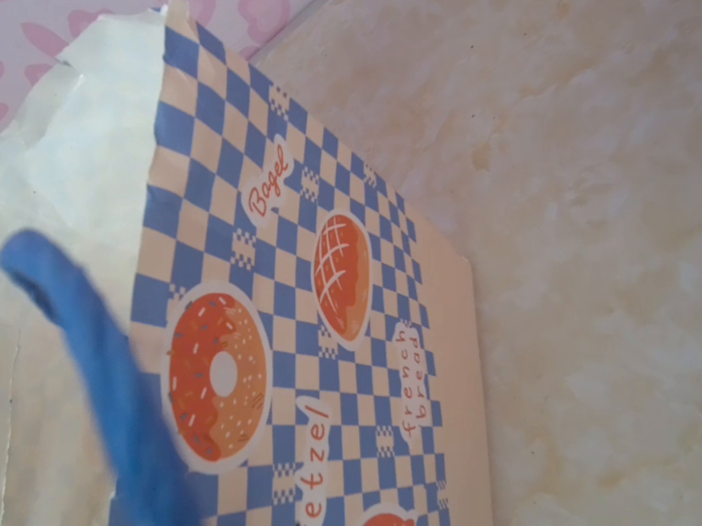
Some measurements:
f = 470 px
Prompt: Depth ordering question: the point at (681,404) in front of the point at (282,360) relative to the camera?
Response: no

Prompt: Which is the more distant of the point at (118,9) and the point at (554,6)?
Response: point at (118,9)

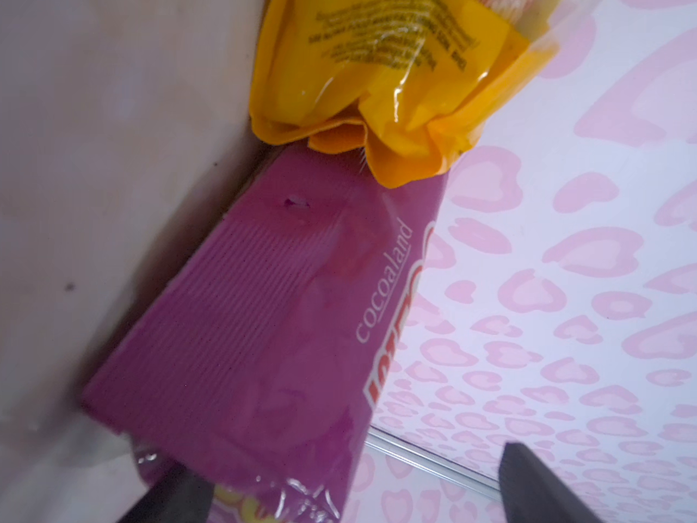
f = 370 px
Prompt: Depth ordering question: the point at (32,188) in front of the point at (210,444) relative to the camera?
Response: yes

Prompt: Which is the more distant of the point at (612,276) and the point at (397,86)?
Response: point at (612,276)

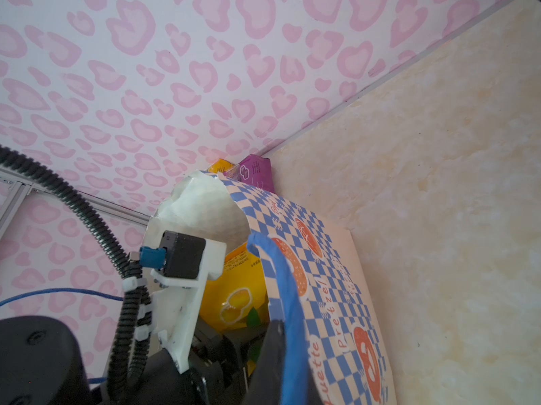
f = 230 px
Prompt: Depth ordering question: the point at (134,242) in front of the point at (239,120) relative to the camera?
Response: no

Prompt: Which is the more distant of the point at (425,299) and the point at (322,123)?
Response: point at (322,123)

